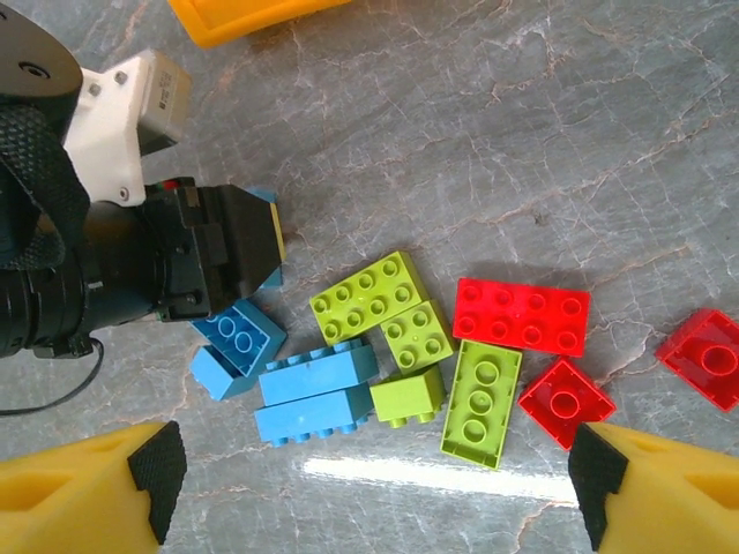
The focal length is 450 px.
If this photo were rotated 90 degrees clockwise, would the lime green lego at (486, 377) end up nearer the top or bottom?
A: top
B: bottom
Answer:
B
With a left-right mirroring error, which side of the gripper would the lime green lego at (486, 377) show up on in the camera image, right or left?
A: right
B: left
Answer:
B
